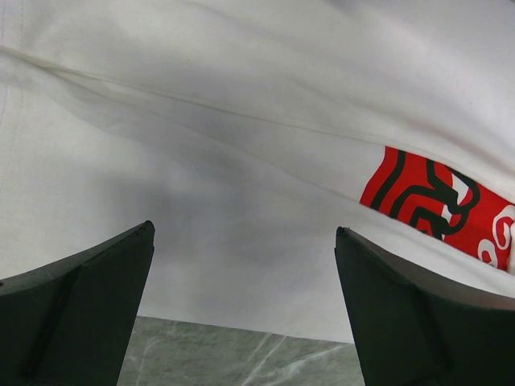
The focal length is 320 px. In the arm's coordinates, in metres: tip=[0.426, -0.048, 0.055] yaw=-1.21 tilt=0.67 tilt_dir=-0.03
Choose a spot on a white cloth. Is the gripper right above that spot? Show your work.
White cloth: at (228, 122)
Where the gripper would land: (227, 207)
Gap right in the image ≈ 0.002 m
Gap up in the image ≈ 0.050 m
Image right, in the arm's axes = (cos(yaw), sin(yaw)) = (cos(-1.21), sin(-1.21)) = (0.353, -0.936)
Image up, in the arm's axes = (-sin(yaw), cos(yaw)) = (0.936, 0.353)
Move = gap right × image right + gap up × image up = 0.002 × (0.353, -0.936) + 0.050 × (0.936, 0.353) = (0.048, 0.016) m
Target = tip + move = (0.426, -0.048) + (0.048, 0.016) = (0.474, -0.032) m
Distance to move = √(0.048² + 0.016²) = 0.051 m
Lined up (within 0.02 m)? 0.051 ≥ 0.02, so no
